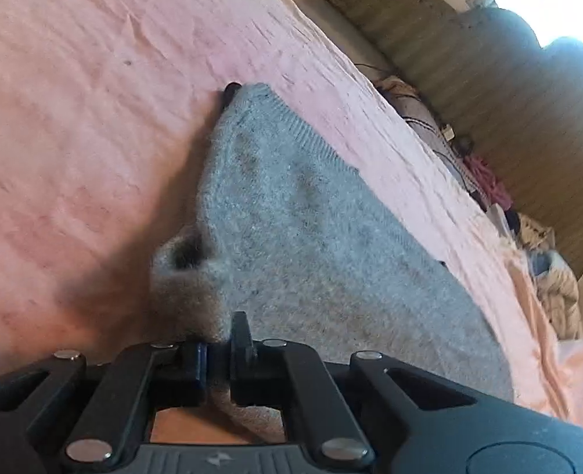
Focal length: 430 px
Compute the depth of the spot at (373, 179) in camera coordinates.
46.2 cm
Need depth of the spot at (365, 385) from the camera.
9.0 cm
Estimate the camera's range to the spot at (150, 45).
26.0 cm
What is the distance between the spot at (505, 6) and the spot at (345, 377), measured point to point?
172.6 cm
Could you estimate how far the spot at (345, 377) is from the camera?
10.0 cm
